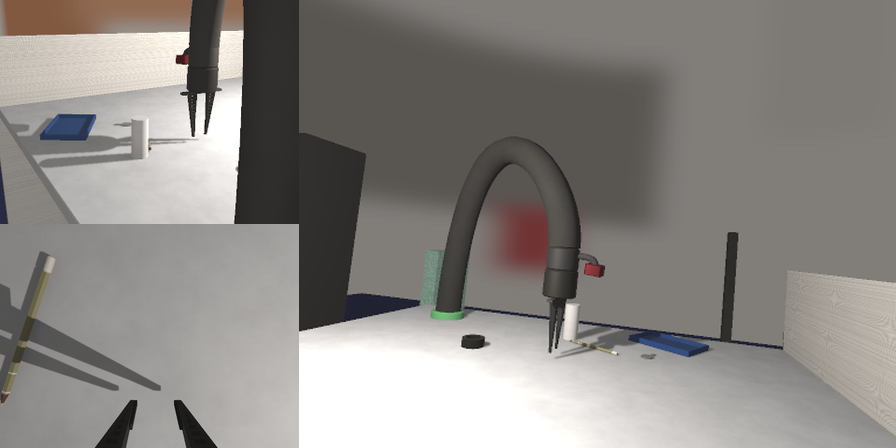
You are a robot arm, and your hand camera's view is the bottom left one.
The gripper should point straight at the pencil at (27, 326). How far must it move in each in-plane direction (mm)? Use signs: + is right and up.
(-111, 64)
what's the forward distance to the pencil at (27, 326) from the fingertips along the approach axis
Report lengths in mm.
6
